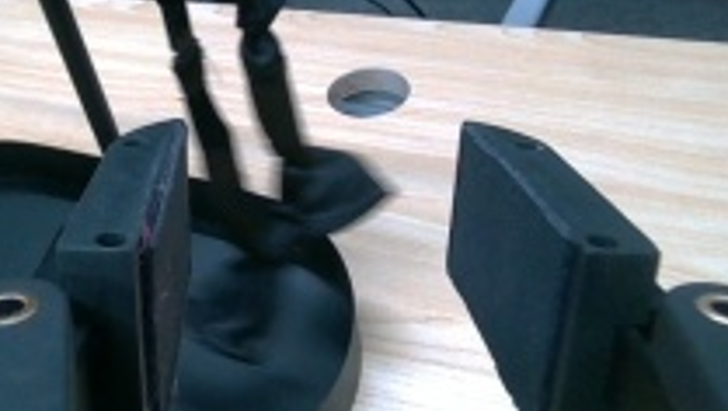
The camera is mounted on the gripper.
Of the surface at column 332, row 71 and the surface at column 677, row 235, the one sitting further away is the surface at column 332, row 71.
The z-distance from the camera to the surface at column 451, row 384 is 32cm.
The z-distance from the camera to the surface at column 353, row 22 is 52cm.
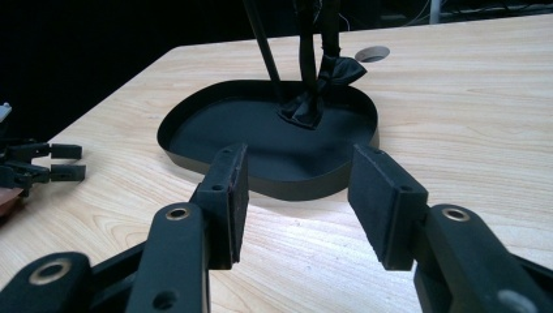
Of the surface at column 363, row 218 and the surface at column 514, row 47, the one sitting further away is the surface at column 514, row 47.
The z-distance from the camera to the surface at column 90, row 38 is 103cm.
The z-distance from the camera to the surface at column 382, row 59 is 40cm.
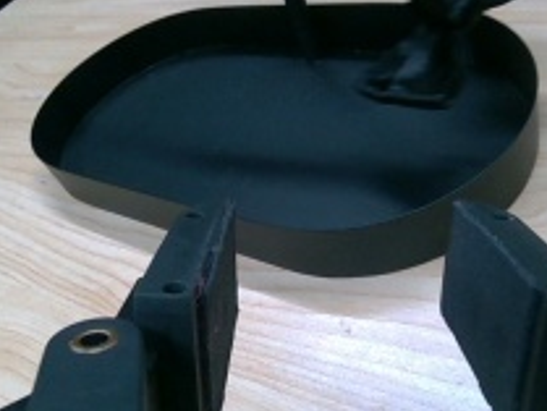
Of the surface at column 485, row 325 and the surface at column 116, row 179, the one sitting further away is the surface at column 116, row 179.
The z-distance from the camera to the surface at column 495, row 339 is 8cm.
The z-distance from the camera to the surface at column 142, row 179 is 32cm.
